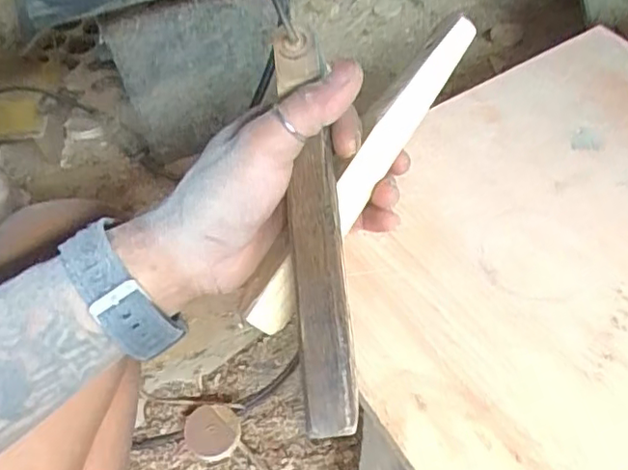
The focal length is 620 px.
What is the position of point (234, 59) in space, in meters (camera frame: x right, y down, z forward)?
(-0.101, -0.225, 0.788)

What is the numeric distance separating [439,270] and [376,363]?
6.2 cm

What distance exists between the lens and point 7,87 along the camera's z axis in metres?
0.93

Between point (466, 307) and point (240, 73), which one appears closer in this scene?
point (466, 307)

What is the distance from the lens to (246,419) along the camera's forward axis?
1.994 ft

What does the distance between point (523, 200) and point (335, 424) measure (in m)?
0.18

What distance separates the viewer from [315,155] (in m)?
0.28

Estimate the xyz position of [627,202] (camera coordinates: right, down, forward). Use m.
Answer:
(0.171, -0.018, 0.336)

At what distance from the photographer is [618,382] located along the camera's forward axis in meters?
0.28

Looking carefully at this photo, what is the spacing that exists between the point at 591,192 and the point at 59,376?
0.29 metres

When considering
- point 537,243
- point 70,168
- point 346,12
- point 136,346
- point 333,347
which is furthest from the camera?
point 346,12

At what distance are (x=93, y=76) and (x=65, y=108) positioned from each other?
0.24m

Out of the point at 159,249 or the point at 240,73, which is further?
the point at 240,73

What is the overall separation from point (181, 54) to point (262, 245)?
473 millimetres

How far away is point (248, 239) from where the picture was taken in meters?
0.29

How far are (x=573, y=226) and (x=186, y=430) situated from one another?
1.386 ft

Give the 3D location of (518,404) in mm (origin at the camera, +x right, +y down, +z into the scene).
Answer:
(90, 75, 270)

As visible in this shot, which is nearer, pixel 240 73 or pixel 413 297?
pixel 413 297

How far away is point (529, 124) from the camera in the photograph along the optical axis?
383mm

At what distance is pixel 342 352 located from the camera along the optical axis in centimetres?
25.0

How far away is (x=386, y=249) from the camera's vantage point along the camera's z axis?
323 mm

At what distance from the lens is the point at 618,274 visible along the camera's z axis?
0.31 meters

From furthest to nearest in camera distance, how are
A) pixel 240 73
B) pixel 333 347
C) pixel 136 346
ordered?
pixel 240 73
pixel 136 346
pixel 333 347
